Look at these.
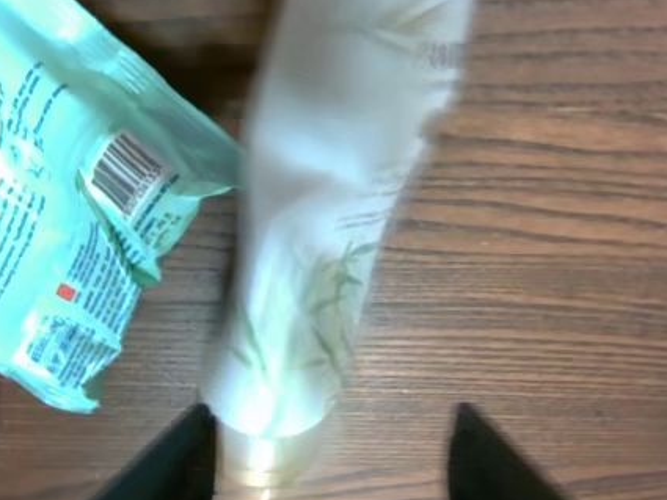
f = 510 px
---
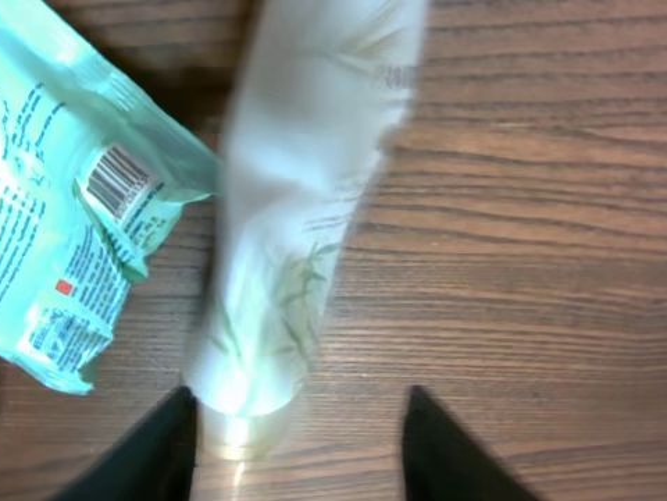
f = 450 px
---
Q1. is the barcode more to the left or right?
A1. left

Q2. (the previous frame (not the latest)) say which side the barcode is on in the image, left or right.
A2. left

